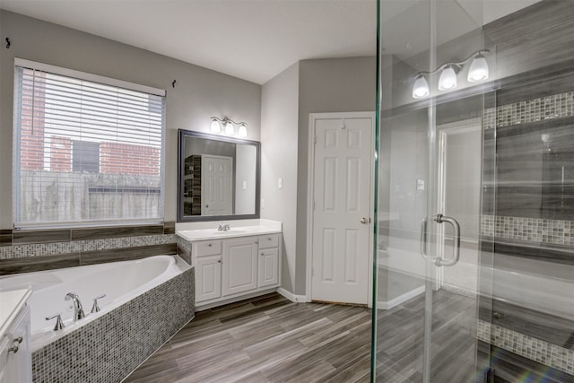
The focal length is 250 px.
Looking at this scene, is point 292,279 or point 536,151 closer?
point 536,151

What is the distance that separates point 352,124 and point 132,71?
2.40 metres

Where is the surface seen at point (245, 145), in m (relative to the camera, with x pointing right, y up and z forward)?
(-0.55, 0.61, 3.38)

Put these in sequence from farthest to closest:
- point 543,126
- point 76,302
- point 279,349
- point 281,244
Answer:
point 281,244 > point 279,349 > point 76,302 > point 543,126

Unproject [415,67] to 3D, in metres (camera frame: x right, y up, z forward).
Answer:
(0.61, 0.59, 1.21)

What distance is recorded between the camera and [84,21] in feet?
7.39

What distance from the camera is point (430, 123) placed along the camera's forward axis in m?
1.24

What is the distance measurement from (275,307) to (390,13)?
266 cm

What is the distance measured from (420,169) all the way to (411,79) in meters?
0.43

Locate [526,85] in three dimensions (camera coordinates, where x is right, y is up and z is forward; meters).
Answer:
(1.24, 0.55, 1.31)

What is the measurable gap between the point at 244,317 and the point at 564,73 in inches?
110

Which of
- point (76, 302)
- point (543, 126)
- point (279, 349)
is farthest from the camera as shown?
point (279, 349)

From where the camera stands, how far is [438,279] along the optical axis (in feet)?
4.28

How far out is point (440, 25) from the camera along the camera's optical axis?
1.26m

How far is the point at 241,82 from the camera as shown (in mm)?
3373

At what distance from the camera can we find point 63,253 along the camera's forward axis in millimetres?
2297

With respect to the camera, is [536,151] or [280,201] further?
[280,201]

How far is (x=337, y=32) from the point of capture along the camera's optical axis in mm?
2373

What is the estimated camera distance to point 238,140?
10.8 ft

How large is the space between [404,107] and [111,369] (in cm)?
223

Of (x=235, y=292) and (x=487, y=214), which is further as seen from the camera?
(x=235, y=292)

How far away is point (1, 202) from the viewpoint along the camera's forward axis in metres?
2.08

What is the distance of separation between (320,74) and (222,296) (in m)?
2.64
